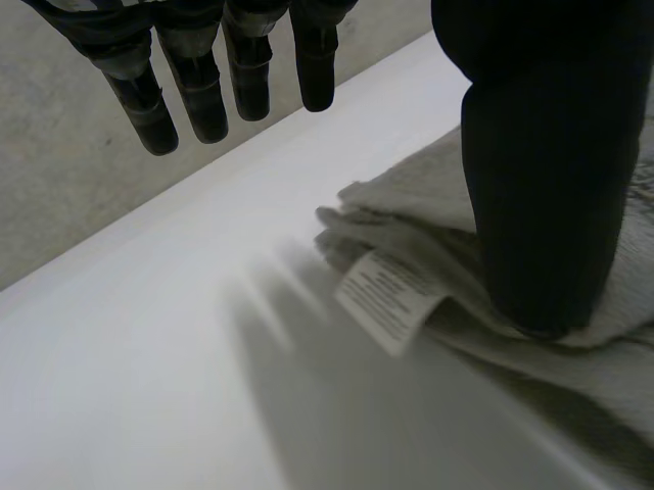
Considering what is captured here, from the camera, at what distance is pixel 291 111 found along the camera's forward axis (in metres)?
0.674

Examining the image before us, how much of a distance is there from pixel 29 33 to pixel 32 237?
27.3 cm

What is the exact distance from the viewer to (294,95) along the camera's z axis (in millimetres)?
667

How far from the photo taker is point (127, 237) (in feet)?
1.797

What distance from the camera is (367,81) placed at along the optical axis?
0.650m

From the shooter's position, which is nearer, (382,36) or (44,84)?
(44,84)

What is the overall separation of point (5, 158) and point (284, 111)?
0.401 m

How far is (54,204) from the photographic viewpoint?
1.897ft

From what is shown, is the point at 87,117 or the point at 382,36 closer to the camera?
the point at 87,117

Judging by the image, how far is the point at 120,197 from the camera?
611 millimetres

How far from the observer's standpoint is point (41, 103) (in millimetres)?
533

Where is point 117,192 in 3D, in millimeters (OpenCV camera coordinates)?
(-321, -85, 607)

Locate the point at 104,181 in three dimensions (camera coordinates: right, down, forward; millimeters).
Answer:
(-333, -101, 595)

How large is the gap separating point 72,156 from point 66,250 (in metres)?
0.142

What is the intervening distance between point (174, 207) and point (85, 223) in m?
0.159

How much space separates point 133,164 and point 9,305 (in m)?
0.252

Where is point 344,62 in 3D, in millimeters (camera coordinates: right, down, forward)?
(29, -319, 685)

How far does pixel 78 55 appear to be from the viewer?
1.746ft

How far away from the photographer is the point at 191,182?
612 mm

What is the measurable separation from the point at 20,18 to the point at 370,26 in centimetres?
50.0
